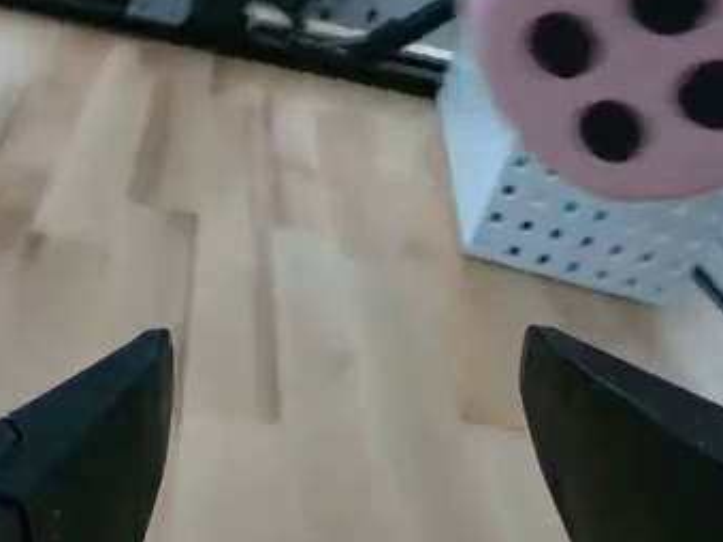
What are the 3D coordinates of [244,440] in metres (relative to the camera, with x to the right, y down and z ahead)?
(-0.049, 0.070, 0.287)

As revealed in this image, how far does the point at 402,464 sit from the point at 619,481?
0.742 feet

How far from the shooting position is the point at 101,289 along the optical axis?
1.087ft

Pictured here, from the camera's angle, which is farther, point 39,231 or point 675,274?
point 675,274

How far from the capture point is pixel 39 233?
34.9 cm

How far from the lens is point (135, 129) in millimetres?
468

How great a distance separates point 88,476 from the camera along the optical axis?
0.230 feet

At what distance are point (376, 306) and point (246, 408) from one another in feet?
0.370

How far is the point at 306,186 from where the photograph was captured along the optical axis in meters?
0.474

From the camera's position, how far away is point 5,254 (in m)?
0.329

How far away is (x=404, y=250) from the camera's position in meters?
0.444

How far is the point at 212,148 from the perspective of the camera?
0.481m

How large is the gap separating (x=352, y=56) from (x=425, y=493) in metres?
0.481

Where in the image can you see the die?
[692, 26]

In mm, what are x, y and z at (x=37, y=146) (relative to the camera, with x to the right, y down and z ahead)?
(-206, -79, 416)

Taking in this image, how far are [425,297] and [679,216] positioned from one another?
16.6 cm

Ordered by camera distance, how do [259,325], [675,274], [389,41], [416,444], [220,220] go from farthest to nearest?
[389,41]
[675,274]
[220,220]
[259,325]
[416,444]

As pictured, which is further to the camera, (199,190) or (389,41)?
(389,41)
